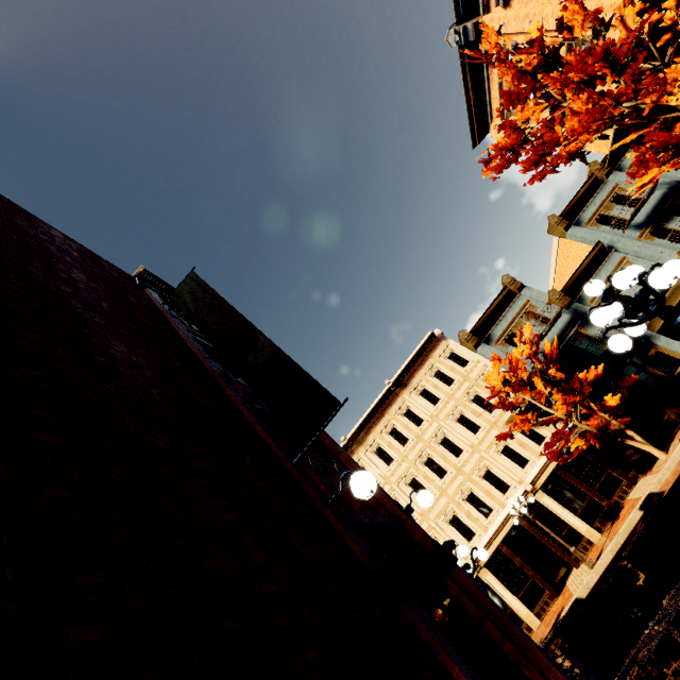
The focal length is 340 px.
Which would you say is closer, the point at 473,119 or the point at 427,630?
the point at 427,630

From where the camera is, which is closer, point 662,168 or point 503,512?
point 662,168

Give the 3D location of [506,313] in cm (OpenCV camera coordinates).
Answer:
(1111, -174, 2272)

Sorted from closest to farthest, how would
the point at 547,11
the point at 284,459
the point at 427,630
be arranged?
the point at 427,630
the point at 284,459
the point at 547,11

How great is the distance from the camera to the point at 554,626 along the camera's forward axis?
13531mm

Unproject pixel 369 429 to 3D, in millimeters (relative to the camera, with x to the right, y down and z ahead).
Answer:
(2038, 6263, 23719)

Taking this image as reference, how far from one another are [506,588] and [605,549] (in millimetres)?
5399

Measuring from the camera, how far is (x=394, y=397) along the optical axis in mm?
23906

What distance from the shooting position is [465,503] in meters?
19.5

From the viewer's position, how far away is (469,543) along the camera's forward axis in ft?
61.0

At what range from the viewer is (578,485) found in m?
17.6

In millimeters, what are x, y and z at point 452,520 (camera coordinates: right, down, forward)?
(6408, 10296, 19438)

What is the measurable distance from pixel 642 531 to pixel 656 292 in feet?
41.6

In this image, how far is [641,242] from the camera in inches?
814

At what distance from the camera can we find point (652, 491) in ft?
44.3

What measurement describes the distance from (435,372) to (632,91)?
17049 mm

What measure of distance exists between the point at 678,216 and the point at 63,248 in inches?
1184

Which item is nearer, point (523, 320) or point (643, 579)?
point (643, 579)

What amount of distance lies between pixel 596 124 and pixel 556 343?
11.9m

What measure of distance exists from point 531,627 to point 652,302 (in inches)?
749

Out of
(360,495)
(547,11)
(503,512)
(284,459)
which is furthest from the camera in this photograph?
(503,512)

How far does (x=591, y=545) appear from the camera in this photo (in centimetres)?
1641

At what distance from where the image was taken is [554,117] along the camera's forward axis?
11164mm
